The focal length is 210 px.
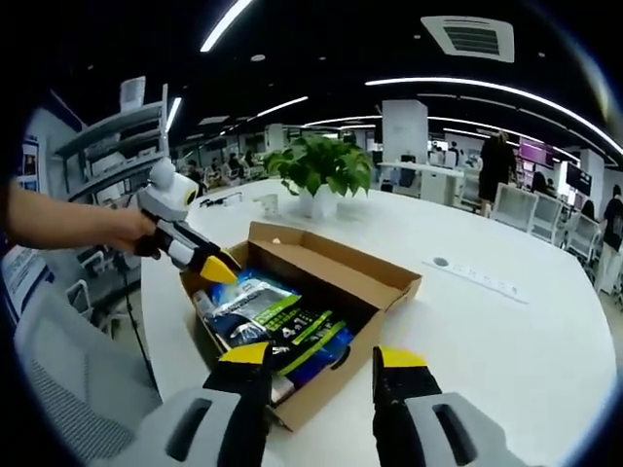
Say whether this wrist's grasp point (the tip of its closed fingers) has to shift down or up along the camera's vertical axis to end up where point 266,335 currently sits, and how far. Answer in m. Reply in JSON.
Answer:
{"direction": "down", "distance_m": 0.039}

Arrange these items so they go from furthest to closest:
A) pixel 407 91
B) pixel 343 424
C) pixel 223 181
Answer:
pixel 223 181, pixel 407 91, pixel 343 424

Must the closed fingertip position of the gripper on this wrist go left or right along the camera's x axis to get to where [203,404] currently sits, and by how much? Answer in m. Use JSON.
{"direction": "left", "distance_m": 0.051}

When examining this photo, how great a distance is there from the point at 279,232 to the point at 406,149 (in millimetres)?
5491

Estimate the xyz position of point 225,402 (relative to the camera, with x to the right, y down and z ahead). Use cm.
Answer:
(-3.3, 5.2, 5.1)

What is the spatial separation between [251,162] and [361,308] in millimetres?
5892

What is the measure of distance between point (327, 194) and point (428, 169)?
265.2 cm

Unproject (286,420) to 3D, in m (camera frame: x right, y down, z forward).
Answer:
(-0.030, 0.152, 0.134)

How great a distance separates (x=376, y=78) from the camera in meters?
2.955

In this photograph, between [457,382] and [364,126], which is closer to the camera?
[457,382]

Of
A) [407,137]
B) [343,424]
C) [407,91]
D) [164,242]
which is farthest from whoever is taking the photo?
[407,137]

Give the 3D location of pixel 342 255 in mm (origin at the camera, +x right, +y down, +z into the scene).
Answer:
(45, 12, 430)

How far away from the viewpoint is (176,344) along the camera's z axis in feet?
0.840

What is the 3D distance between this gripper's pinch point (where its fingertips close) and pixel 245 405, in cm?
8.4

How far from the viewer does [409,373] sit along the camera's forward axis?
0.071 m

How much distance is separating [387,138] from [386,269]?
18.366 ft

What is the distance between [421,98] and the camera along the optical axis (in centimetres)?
390.8

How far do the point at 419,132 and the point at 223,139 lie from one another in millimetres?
5698

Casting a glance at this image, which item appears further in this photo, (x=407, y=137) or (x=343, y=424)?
(x=407, y=137)

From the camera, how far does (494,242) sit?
20.54 inches

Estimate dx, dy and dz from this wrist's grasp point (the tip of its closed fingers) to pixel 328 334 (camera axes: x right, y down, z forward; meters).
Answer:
(-0.003, 0.039, 0.089)

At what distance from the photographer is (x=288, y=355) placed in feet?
0.610

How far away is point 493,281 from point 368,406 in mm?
400

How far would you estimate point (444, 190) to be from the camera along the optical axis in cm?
252.8

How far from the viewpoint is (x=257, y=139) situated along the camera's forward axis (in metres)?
5.589

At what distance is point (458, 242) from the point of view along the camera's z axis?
530 mm
